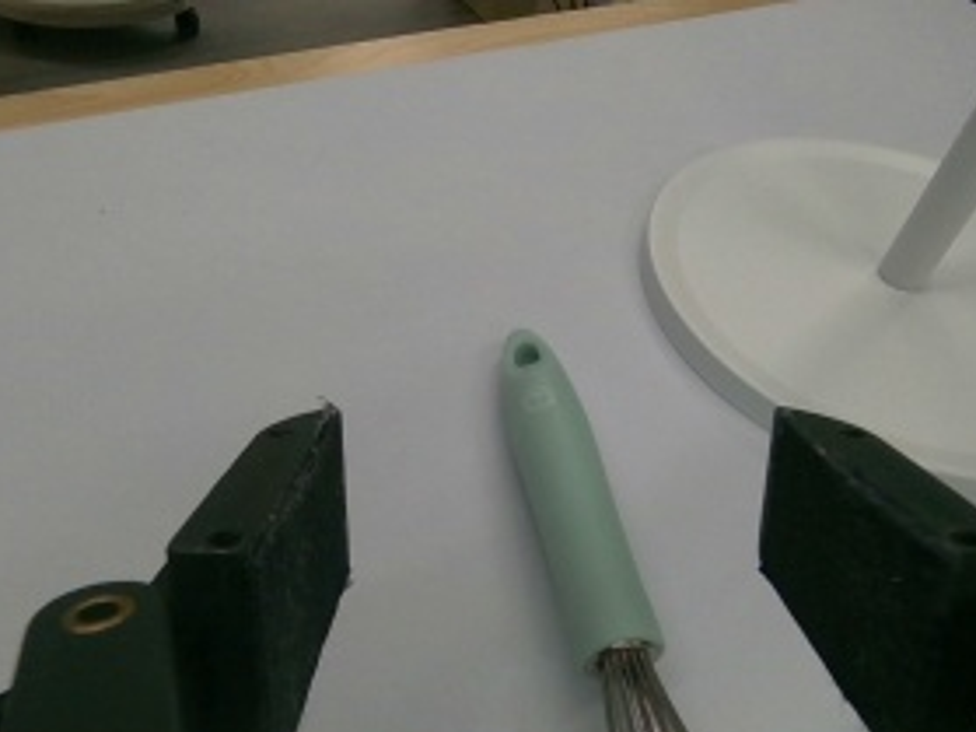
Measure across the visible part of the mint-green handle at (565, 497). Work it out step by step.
True size ≈ 2.1 cm
Edge pixels: (534, 508), (607, 484)
Size in pixels = √((607 − 534)² + (508 − 484)²) = 77 px
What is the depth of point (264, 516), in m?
0.075
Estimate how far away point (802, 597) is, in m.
0.092
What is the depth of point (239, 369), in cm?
26.2
